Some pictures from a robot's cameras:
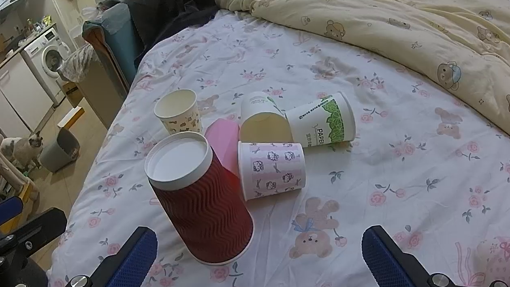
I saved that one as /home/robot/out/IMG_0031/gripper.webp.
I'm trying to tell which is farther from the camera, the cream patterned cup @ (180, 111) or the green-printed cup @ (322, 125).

It's the cream patterned cup.

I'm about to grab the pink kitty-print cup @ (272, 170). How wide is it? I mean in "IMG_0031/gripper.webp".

About 7.2 cm, judging by the image.

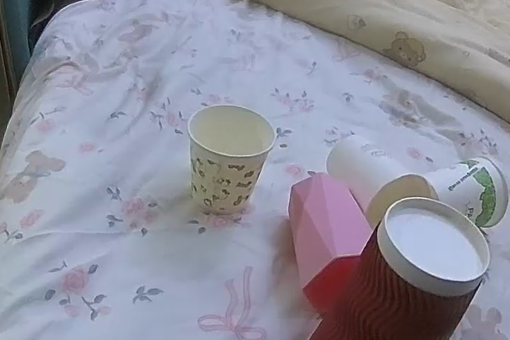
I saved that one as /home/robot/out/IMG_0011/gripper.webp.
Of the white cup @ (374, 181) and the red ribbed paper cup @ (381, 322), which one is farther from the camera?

That's the white cup.

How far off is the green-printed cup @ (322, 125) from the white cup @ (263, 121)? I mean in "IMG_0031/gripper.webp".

The distance is about 7.4 cm.

